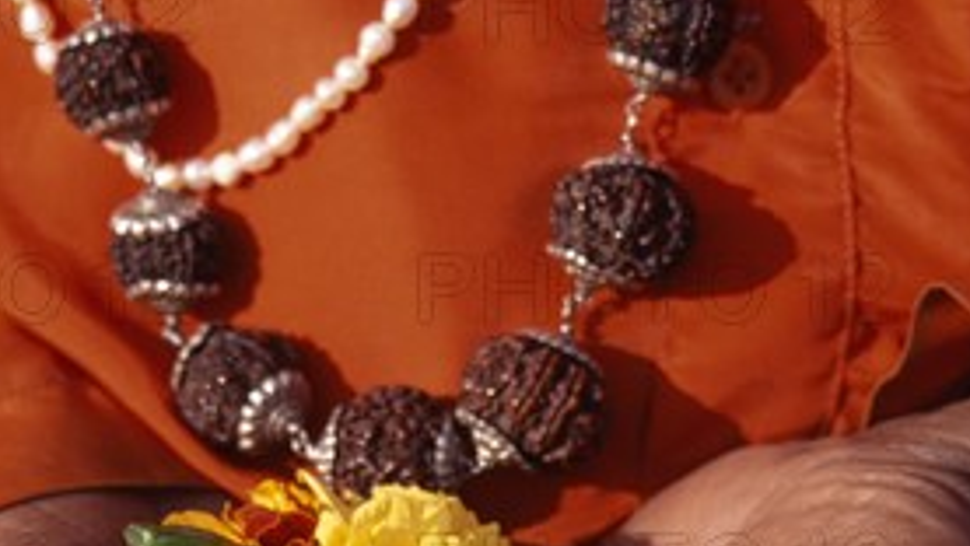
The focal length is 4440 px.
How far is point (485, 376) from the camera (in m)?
0.802
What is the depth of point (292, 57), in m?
0.815
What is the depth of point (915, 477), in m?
0.758
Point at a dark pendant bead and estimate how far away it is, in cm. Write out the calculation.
Pixel: (393, 442)
Edge pixels: (309, 453), (470, 442)
Size in the image = sqrt((470 - 309)**2 + (453 - 442)**2) = 161 px
Real size ~ 2.9 cm
Distance from the camera = focal length * real size / size in the image = 4440 * 2.9 / 161 = 80.0 cm
